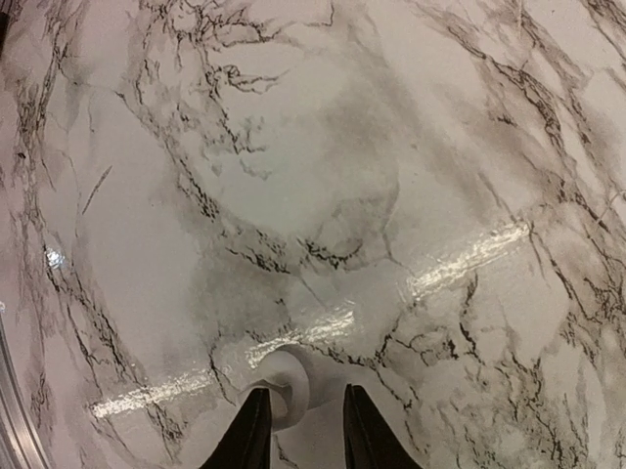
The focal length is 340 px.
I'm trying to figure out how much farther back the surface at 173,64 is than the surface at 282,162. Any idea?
0.8in
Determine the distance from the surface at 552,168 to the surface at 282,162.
4.0in
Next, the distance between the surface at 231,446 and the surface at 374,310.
2.5in
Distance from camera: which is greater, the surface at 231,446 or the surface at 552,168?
the surface at 552,168
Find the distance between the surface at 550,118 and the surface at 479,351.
3.6in
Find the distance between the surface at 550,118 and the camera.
4.0in
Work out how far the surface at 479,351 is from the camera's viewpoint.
3.8in
